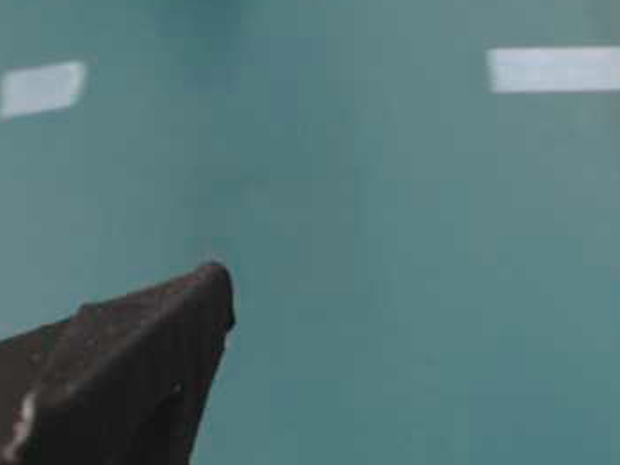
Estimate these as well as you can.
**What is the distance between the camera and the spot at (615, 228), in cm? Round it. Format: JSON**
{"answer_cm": 37}

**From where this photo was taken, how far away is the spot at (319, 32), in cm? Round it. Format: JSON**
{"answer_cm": 41}

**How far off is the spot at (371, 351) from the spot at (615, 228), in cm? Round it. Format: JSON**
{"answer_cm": 9}

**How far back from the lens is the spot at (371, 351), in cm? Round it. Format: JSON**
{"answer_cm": 36}

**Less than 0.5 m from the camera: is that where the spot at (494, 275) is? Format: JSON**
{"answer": true}

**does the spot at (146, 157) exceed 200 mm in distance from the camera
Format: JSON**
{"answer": true}

